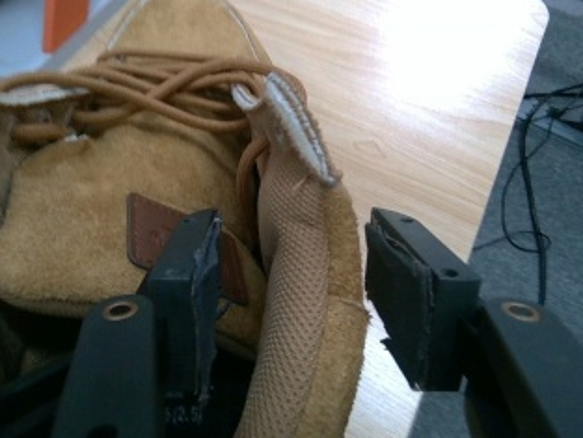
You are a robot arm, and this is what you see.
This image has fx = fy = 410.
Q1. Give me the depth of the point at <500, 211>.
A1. about 1035mm

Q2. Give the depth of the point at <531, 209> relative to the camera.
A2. about 1046mm

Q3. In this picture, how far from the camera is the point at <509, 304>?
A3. about 72mm

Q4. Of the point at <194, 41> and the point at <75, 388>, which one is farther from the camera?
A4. the point at <194, 41>

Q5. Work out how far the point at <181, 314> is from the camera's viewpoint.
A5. about 71mm

